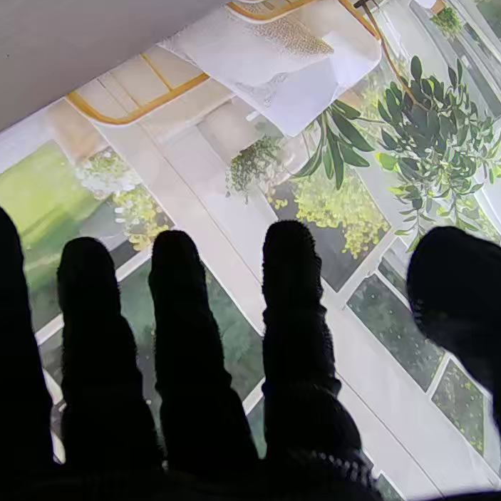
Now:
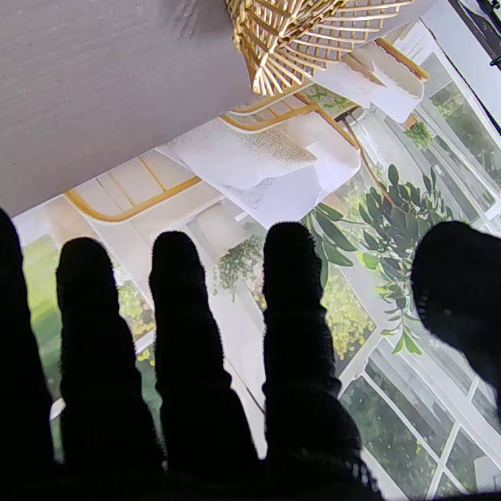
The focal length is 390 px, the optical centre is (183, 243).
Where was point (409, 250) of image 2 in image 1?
[428, 150]
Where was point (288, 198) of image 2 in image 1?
[303, 95]
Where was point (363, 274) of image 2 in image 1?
[379, 174]
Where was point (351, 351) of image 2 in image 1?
[365, 251]
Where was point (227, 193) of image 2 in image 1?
[237, 91]
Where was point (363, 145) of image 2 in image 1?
[385, 34]
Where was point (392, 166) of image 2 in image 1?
[415, 58]
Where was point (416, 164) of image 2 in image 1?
[442, 56]
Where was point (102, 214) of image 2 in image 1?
[106, 116]
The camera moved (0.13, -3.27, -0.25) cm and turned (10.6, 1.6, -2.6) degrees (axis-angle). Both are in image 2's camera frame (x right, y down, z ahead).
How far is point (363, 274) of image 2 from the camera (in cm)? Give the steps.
Match in image 1: (379, 174)
Lens distortion: small
Without the rotation = (379, 174) rotated by (-10.6, -1.6, 2.6) degrees = (364, 256)
Disparity in y = 256 − 274 = -18 px
Pixels from centre = 256 − 243 = 13 px
Depth = (focal length × move down − pixels from centre × move ahead) ÷ disparity = (390 × (-3.27) − 13 × (-0.25)) ÷ (-18) = (-1275.3 − (-3.25)) ÷ (-18) = -1272.05 ÷ (-18) = 70.7 cm
